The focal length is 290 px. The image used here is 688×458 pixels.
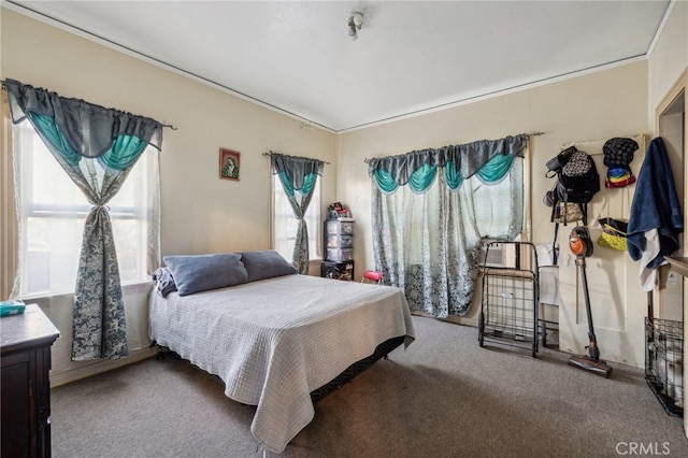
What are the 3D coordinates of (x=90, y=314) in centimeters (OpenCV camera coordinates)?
(-205, 69, 238)

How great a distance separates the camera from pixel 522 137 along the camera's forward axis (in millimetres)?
3342

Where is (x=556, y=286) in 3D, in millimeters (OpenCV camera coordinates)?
(2257, 611, 3125)

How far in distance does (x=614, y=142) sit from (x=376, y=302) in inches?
105

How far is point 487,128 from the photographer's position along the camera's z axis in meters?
3.66

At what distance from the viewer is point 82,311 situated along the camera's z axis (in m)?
2.35

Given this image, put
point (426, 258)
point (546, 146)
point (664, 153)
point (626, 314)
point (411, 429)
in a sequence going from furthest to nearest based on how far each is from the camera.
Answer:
point (426, 258), point (546, 146), point (626, 314), point (664, 153), point (411, 429)

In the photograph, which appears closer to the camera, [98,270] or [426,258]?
[98,270]

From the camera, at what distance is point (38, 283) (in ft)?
7.45

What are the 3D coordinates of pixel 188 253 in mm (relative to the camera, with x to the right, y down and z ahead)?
(-1664, 259, 3148)

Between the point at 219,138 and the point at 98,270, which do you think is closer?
the point at 98,270

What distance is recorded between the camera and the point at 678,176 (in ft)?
7.38

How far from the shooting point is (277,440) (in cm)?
150

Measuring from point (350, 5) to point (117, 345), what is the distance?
10.8 feet

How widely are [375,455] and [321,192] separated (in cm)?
367

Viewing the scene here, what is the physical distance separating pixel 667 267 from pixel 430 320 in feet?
7.63

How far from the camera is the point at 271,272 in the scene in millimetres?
3303

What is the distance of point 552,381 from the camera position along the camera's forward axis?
2412 mm

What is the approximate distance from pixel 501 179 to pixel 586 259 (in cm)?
119

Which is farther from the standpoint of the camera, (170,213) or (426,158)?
(426,158)

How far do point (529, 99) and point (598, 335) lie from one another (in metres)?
2.59

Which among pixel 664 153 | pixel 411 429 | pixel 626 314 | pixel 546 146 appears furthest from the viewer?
pixel 546 146

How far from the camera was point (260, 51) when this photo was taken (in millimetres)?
2754
